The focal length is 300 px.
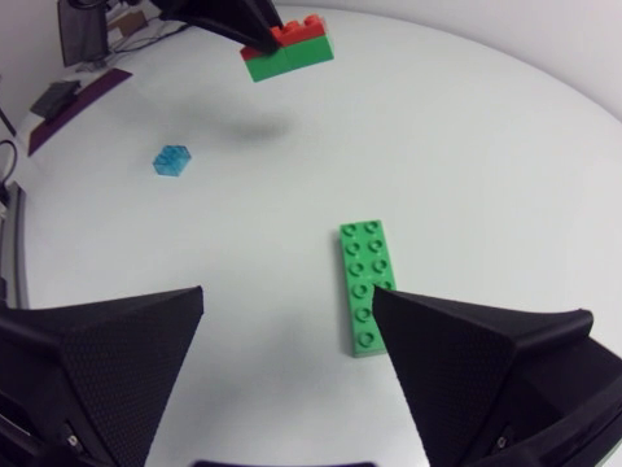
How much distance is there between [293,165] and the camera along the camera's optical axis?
0.288m

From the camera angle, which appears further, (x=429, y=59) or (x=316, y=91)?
(x=429, y=59)

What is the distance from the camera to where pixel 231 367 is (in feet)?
0.605

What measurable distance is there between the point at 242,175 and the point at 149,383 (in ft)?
0.804

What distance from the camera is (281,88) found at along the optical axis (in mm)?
383

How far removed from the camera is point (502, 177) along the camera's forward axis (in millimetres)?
250

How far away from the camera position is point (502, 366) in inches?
1.69

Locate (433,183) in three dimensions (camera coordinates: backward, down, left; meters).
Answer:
(-0.255, -0.045, -0.114)

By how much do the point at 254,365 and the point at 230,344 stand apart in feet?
0.079

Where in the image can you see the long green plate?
(367, 286)

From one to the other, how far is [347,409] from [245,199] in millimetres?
199

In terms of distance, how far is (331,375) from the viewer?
0.579 feet

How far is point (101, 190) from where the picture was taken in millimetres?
315

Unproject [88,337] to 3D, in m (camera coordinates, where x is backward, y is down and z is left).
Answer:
(-0.045, 0.022, 0.045)

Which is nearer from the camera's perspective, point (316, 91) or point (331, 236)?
point (331, 236)

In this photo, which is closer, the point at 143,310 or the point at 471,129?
the point at 143,310

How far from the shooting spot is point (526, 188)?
0.781 feet

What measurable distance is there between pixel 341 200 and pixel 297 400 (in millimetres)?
165
